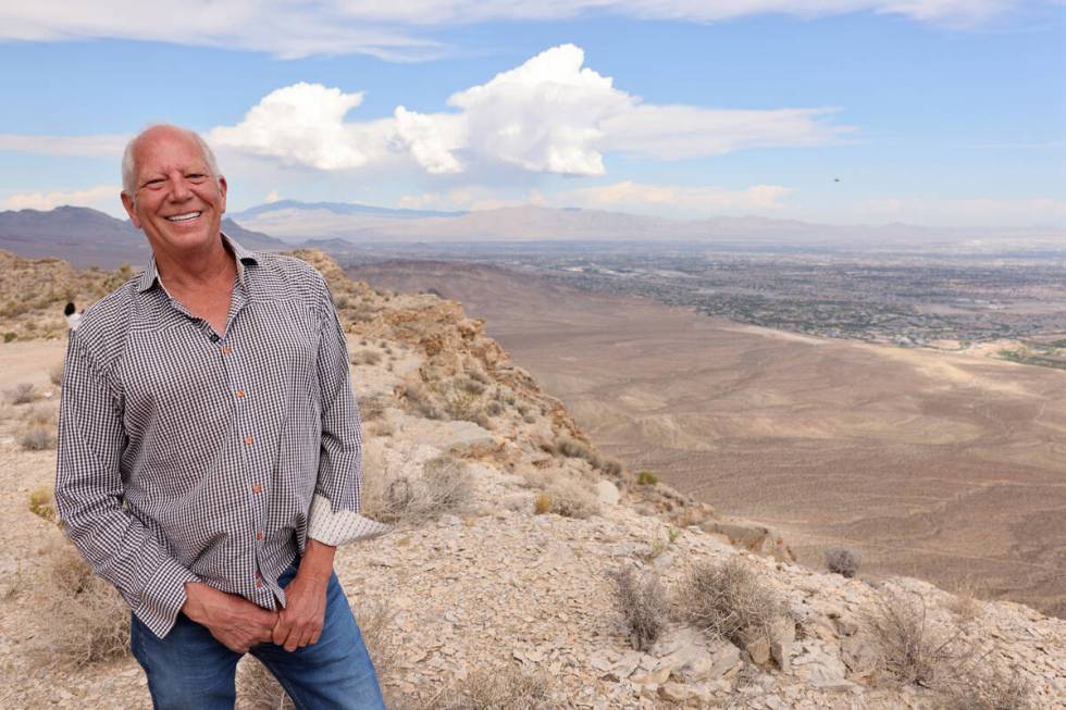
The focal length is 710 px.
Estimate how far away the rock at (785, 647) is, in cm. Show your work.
Edge pixels: (785, 618), (781, 670)
Actual span ≈ 29.8 cm
Span in pixels = √((785 - 781)² + (670 - 618)²) = 52 px
Distance from the camera = focal length · actual span / span in pixels = 710 · 29.8 / 52 = 406.9 cm
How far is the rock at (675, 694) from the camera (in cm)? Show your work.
Edge pixels: (657, 690), (689, 695)
Actual span ≈ 16.3 cm
Span in pixels = √((689 - 657)² + (695 - 690)²) = 32 px
Distance from the camera = focal length · actual span / span in pixels = 710 · 16.3 / 32 = 361.7 cm
